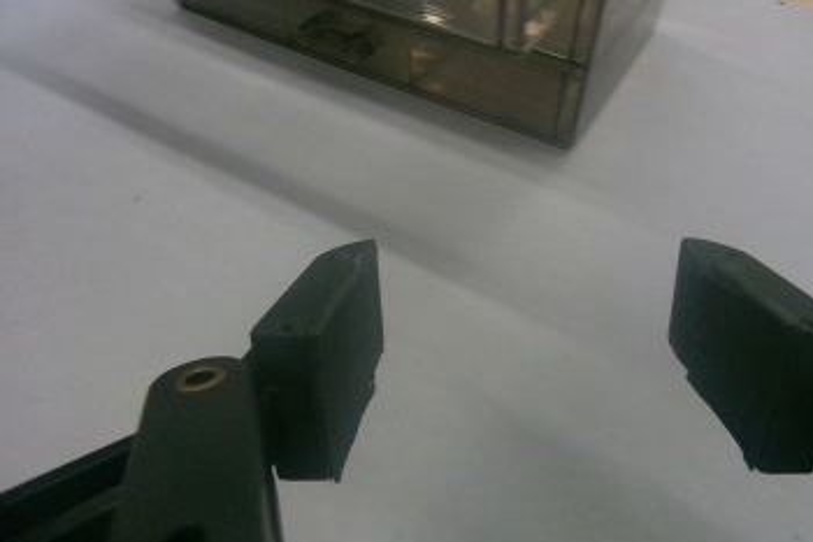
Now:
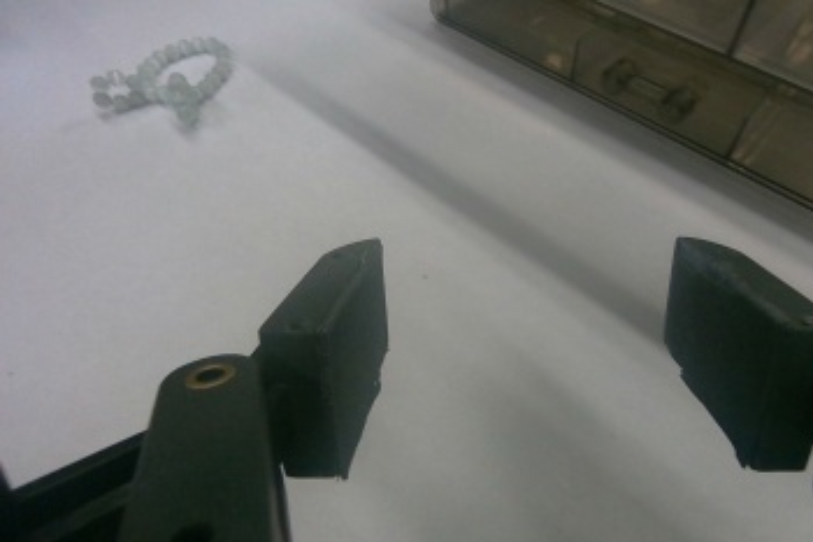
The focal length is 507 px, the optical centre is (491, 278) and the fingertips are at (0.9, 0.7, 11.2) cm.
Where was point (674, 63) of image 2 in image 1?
[357, 17]
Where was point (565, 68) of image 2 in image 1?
[283, 32]
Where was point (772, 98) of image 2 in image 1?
[427, 34]
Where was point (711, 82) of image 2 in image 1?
[385, 27]
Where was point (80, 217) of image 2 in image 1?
out of view
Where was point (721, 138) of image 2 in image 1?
[400, 70]
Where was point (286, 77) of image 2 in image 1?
[32, 67]
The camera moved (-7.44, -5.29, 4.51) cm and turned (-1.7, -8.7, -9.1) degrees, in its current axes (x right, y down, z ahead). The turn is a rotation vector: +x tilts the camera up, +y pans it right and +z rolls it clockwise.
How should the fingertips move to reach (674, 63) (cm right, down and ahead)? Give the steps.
In image 1: (357, 17)
Lens distortion: small
Corrected for the turn = (357, 17) rotated by (1.7, 8.7, 9.1) degrees = (478, -8)
Parallax in x = 478 - 674 = -196 px
Pixels from centre = 478 - 491 = -13 px
Depth = (focal length × move right - pixels from centre × move ahead) / parallax = (507 × (-7.44) - (-13) × 4.51) / (-196) = (-3772.08 - (-58.63)) / (-196) = -3713.45 / (-196) = 18.9 cm
Right of the camera = (x - centre x) × depth / focal length = (674 - 491) × 18.9 / 507 = 6.8 cm
Down from the camera = (y - centre y) × depth / focal length = (63 - 278) × 18.9 / 507 = -8.0 cm
Offset = (right, down, depth) - fingertips = (6.8, -8.0, 18.9) - (0.9, 0.7, 11.2) = (5.9, -8.7, 7.7) cm
Between the fingers? no
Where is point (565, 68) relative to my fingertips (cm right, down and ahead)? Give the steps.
In image 1: (283, 32)
Lens distortion: small
Corrected for the turn = (283, 32) rotated by (1.7, 8.7, 9.1) degrees = (406, 1)
Parallax in x = 406 - 565 = -159 px
Pixels from centre = 406 - 491 = -85 px
Depth = (focal length × move right - pixels from centre × move ahead) / parallax = (507 × (-7.44) - (-85) × 4.51) / (-159) = (-3772.08 - (-383.35)) / (-159) = -3388.73 / (-159) = 21.3 cm
Right of the camera = (x - centre x) × depth / focal length = (565 - 491) × 21.3 / 507 = 3.1 cm
Down from the camera = (y - centre y) × depth / focal length = (68 - 278) × 21.3 / 507 = -8.8 cm
Offset = (right, down, depth) - fingertips = (3.1, -8.8, 21.3) - (0.9, 0.7, 11.2) = (2.2, -9.5, 10.1) cm
Between the fingers? no
